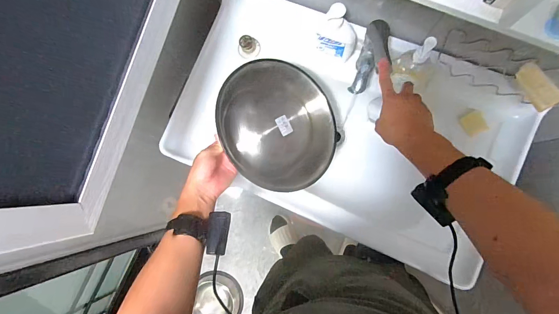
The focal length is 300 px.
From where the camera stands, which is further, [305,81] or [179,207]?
[305,81]

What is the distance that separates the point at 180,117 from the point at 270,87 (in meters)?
0.275

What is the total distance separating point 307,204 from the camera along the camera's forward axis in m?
0.741

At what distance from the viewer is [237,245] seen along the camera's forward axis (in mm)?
1454

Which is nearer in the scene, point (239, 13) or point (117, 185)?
point (239, 13)

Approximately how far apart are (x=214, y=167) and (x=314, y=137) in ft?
0.799

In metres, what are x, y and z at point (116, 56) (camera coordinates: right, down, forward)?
(-0.213, -0.132, 0.388)

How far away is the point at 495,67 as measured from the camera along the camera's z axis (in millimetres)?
606

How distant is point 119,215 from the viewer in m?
0.874

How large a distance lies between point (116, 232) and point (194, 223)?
0.532 meters

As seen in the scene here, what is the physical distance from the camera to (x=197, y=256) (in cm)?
47.1

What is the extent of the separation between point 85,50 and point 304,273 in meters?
0.436

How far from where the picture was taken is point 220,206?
145.3 centimetres

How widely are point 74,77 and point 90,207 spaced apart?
0.166 m

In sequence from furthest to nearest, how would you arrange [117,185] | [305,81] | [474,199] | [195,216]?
[117,185], [305,81], [195,216], [474,199]

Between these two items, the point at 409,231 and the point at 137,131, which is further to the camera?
the point at 137,131

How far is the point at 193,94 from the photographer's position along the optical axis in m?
0.779

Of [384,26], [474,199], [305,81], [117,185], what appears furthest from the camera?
[117,185]

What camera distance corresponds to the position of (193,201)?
20.74 inches

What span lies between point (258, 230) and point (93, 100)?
1.167 meters

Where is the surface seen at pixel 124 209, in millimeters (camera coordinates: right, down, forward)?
(-462, 155, 882)

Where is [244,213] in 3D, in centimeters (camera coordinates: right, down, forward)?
(-16.9, 27.7, 145.5)

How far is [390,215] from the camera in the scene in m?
0.768
